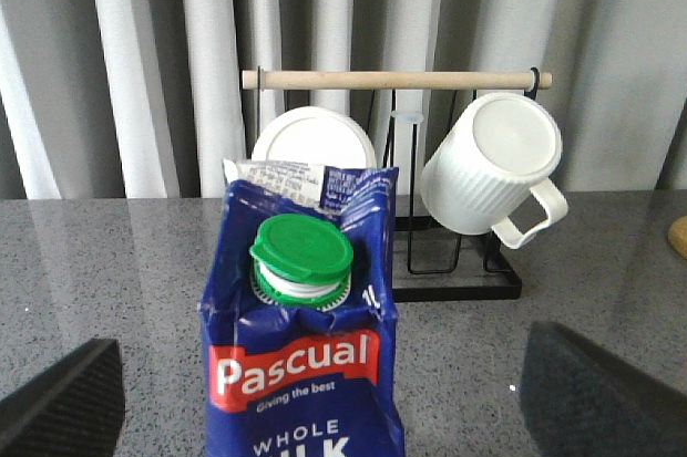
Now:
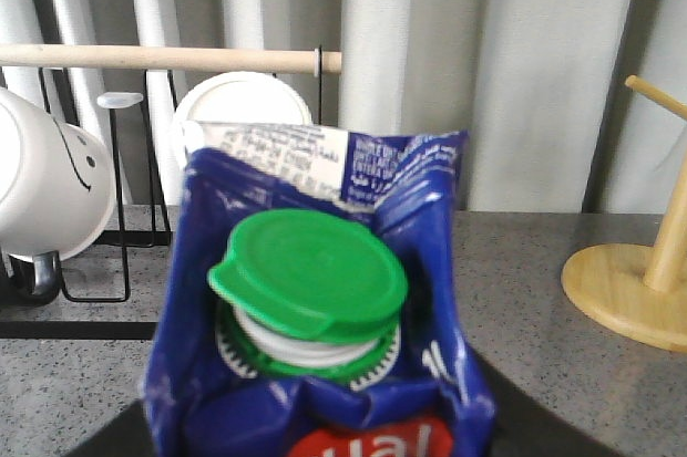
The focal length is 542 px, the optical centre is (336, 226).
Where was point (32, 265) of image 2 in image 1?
hidden
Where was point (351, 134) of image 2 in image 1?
moved
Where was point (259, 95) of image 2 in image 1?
[517, 108]
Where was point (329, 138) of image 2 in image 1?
moved
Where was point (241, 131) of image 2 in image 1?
moved
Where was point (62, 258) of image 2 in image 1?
hidden
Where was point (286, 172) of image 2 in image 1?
moved
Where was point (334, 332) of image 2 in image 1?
moved
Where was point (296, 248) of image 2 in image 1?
moved
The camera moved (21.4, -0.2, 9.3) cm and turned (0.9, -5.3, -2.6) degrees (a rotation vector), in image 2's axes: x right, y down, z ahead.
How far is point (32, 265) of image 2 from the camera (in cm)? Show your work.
Same point in image 1: hidden, so can't triangulate
Estimated depth ~ 32.0 cm
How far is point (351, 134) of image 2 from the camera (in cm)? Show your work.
Same point in image 1: it moved, so can't triangulate
Estimated depth ~ 10.7 cm
